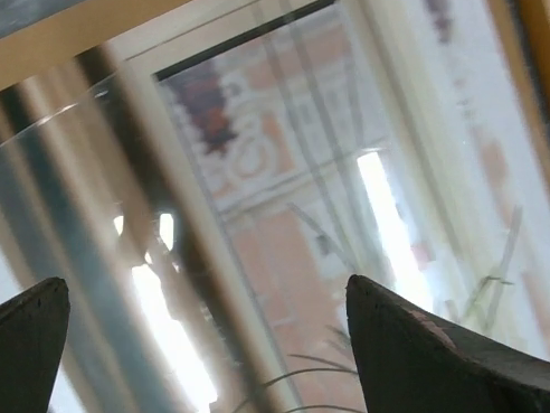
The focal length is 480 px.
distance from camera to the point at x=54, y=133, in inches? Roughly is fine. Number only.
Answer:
10
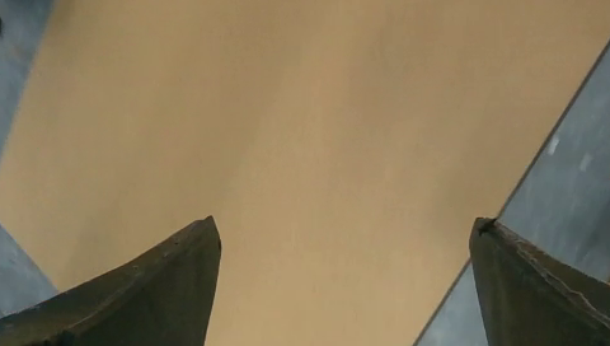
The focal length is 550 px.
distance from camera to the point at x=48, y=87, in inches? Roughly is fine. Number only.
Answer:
15
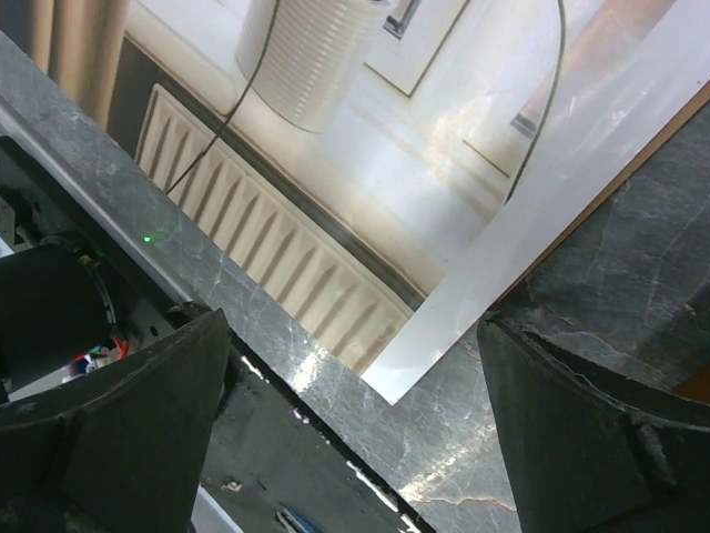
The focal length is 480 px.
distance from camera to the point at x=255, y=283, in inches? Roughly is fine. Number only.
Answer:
8
